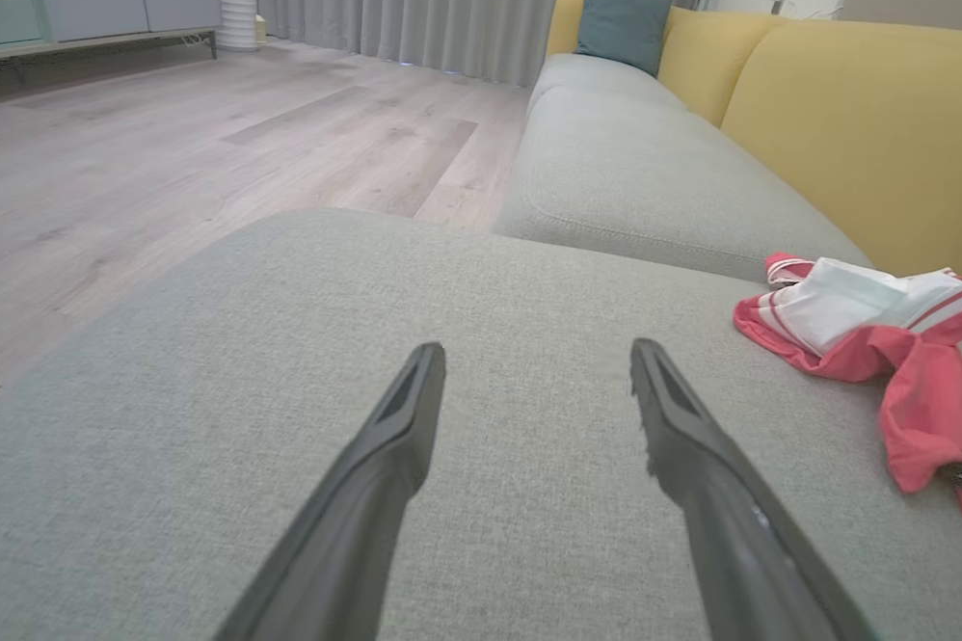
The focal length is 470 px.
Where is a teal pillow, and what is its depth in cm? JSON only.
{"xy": [627, 6], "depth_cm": 237.3}
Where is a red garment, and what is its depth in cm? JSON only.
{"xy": [948, 413], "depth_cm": 26.9}
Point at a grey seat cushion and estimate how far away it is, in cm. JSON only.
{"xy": [113, 490], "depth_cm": 18.8}
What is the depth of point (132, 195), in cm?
112.0
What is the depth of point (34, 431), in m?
0.207
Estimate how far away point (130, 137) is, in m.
1.400
